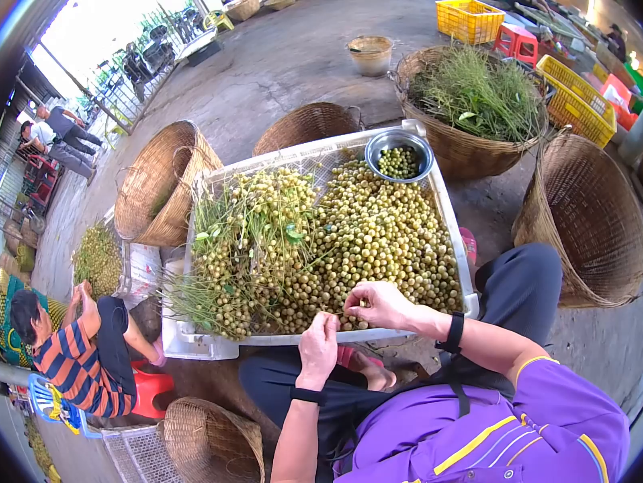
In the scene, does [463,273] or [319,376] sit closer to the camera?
[319,376]

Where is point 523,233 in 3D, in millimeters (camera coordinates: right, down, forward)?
(650, -25, 600)

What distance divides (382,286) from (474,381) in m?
0.259

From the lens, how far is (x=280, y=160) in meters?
0.761

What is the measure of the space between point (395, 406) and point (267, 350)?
0.390 meters

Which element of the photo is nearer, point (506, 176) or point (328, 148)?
point (328, 148)

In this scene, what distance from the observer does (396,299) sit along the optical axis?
1.319ft

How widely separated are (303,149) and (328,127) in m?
0.462

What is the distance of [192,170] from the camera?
79.3 centimetres

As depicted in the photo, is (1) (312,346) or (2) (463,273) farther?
(2) (463,273)

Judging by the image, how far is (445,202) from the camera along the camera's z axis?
56.2cm

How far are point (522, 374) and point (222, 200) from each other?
788 mm

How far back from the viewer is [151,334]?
1046 mm

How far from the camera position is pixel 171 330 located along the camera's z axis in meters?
0.897

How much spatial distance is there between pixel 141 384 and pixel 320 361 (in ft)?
3.619

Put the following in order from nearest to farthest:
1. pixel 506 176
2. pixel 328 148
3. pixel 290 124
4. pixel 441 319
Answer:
pixel 441 319, pixel 328 148, pixel 506 176, pixel 290 124

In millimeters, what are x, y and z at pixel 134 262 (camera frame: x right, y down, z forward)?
(-982, 112, 1018)

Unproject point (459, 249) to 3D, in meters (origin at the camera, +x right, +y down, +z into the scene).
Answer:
(0.325, 0.019, 0.519)

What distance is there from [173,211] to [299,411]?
2.550 feet

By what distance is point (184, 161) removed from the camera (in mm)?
1179

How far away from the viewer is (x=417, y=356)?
0.744 meters

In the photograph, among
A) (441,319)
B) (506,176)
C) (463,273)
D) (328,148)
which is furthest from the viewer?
(506,176)

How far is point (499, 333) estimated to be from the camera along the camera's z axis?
0.981ft
